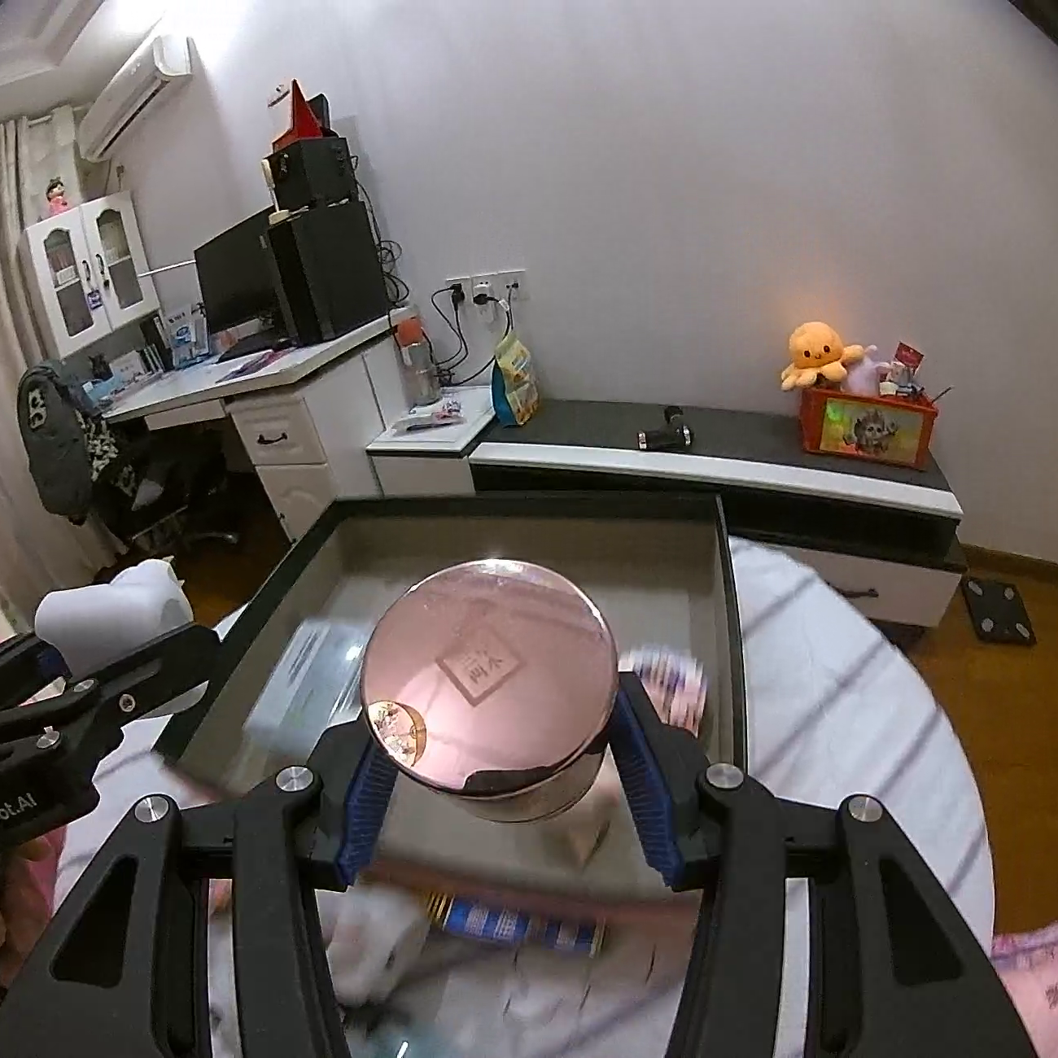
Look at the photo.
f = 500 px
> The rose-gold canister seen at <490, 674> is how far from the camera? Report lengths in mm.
84 mm
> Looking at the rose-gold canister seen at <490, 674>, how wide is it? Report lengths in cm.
4.4 cm
